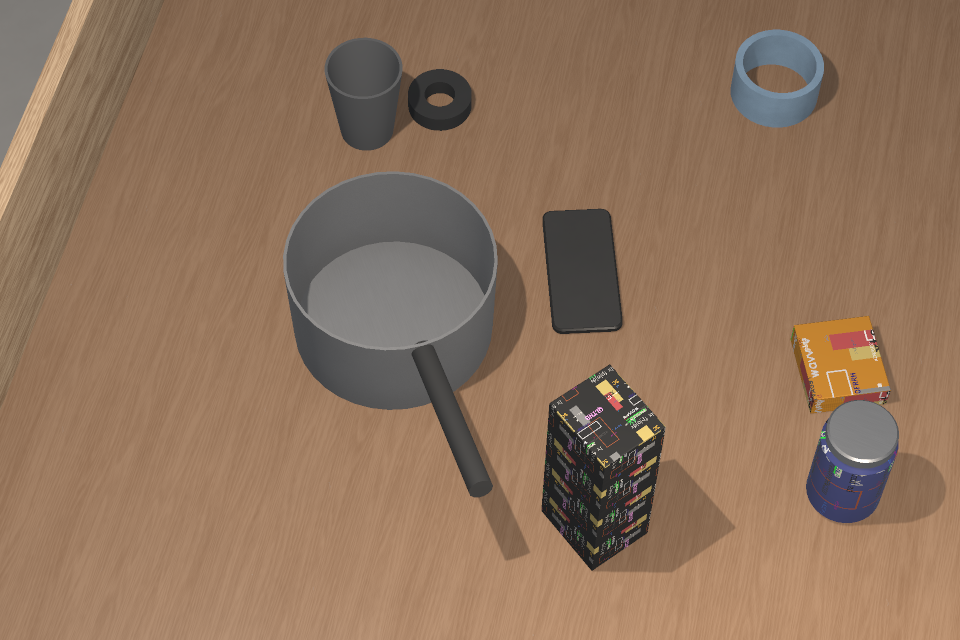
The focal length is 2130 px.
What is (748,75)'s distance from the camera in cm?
224.5

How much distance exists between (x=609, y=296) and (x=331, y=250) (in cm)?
27.8

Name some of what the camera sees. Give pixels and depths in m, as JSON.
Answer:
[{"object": "cup", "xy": [364, 90], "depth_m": 2.191}]

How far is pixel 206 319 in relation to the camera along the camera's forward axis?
6.818ft

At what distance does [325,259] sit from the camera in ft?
6.886

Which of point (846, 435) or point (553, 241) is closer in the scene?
point (846, 435)

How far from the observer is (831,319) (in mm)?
2085

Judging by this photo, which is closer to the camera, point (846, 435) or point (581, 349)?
point (846, 435)

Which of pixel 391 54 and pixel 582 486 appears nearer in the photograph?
pixel 582 486

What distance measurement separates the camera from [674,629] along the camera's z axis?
6.265 feet

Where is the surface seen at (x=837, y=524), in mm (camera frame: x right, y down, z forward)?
(331, 189, 1967)

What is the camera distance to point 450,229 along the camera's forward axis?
207.6 centimetres

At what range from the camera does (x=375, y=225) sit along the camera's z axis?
2.098m

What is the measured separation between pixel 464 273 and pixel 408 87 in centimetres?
24.3

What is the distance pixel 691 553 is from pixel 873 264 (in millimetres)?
375

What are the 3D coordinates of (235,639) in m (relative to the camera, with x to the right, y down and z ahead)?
(-0.219, 0.286, 1.900)

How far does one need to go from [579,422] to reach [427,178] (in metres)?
0.353

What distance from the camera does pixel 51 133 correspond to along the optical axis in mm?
2011
